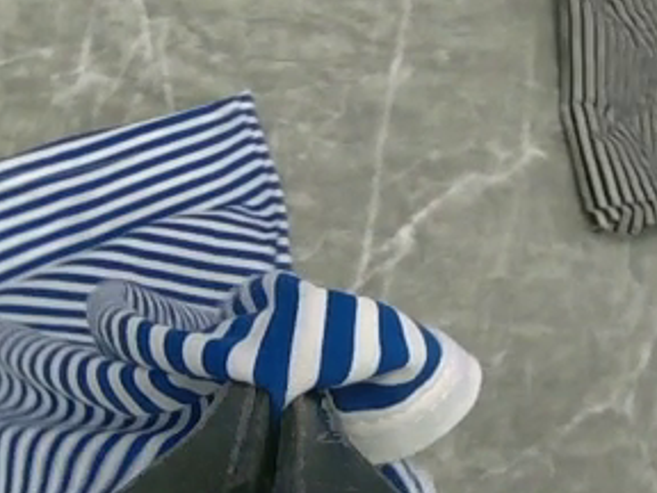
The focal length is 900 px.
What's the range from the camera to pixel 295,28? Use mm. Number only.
583
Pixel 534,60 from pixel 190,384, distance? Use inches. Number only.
23.0
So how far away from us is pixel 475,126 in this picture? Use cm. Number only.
63.9
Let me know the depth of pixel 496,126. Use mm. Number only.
649
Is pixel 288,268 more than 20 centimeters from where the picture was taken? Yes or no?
Yes.
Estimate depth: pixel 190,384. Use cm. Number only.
15.5
